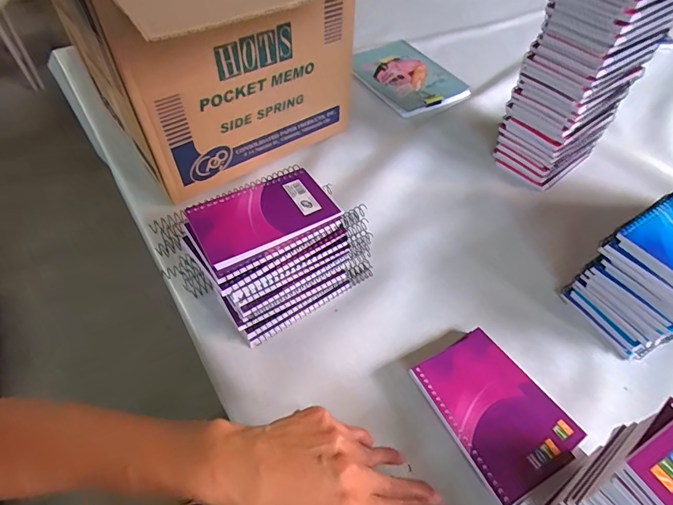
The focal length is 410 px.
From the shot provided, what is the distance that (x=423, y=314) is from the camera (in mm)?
459

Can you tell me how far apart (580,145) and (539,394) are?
1.253 ft

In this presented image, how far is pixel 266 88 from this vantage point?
52.1 centimetres

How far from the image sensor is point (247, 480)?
0.809 feet

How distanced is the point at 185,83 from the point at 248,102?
9.3 cm

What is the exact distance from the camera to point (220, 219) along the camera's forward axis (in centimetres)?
38.8

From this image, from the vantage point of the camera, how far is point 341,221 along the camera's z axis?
0.402 meters

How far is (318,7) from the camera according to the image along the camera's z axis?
494 mm

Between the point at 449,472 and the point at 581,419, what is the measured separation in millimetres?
143

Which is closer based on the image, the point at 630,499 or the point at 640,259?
the point at 630,499

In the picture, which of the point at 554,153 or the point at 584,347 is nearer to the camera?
the point at 584,347

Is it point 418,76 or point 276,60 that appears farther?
point 418,76

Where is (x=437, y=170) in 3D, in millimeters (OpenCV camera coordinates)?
(157, -127, 625)

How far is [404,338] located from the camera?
440 mm

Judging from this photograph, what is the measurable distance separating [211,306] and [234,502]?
0.818 ft

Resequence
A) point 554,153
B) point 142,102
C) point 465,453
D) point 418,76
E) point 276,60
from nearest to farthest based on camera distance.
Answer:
point 465,453
point 142,102
point 276,60
point 554,153
point 418,76

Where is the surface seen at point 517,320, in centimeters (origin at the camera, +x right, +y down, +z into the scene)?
(20.5, 7.6, 45.9)

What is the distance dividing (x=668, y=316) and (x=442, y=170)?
34.2cm

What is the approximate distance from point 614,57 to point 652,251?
0.229 meters

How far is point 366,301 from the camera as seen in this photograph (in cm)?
46.6

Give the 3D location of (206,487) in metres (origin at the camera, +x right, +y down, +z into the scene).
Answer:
(-0.079, 0.143, 0.247)

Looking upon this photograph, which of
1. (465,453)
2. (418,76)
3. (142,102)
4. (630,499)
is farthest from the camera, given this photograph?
(418,76)

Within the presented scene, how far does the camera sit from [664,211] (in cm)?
40.4
